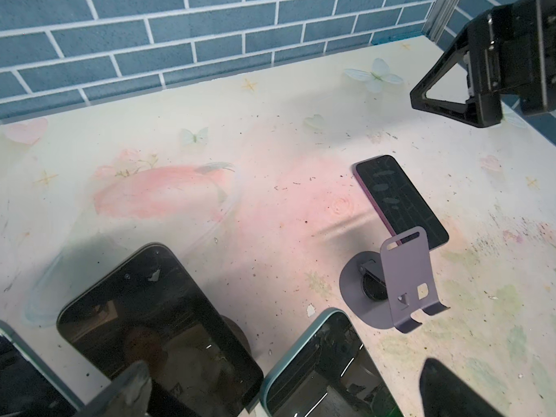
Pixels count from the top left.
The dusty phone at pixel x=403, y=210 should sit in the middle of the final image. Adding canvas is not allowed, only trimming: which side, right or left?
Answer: left
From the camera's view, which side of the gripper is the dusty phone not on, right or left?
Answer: left
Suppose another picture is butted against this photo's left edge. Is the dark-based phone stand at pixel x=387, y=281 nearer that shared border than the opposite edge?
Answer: no
